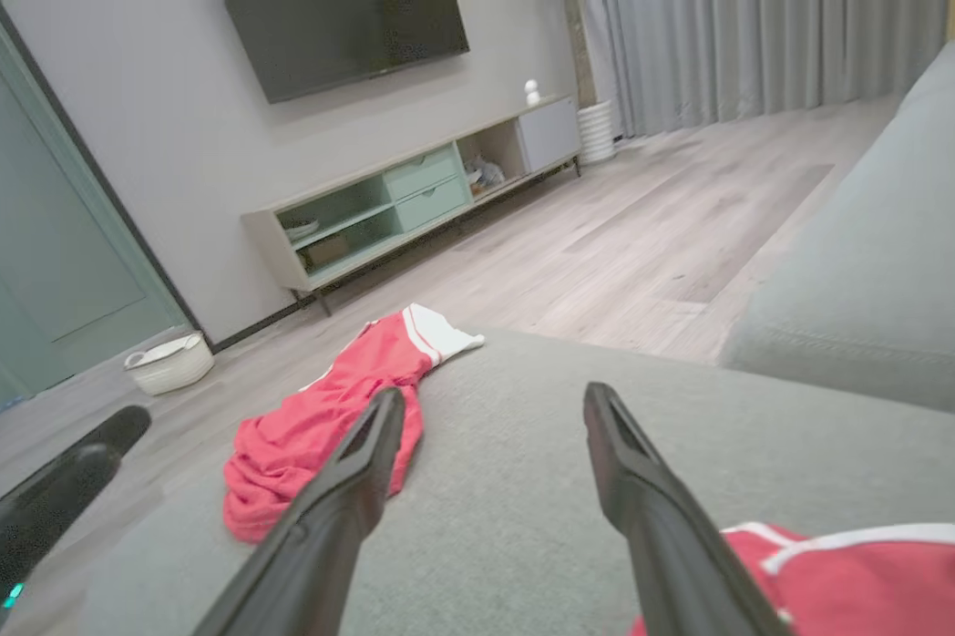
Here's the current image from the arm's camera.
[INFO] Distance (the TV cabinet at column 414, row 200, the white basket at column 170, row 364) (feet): 4
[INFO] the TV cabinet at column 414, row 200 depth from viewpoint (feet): 7
